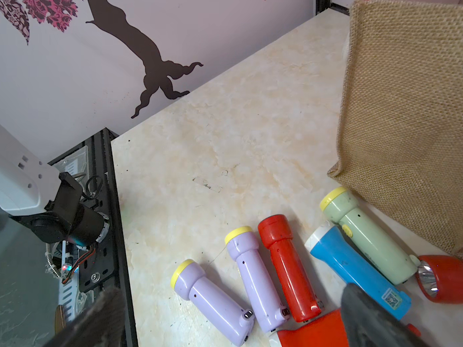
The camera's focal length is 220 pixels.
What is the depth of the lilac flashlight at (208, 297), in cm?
27.7
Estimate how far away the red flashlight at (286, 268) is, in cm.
27.7
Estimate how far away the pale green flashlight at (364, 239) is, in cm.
25.7
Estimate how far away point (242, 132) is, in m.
0.477
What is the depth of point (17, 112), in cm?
53.3
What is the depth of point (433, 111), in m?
0.188
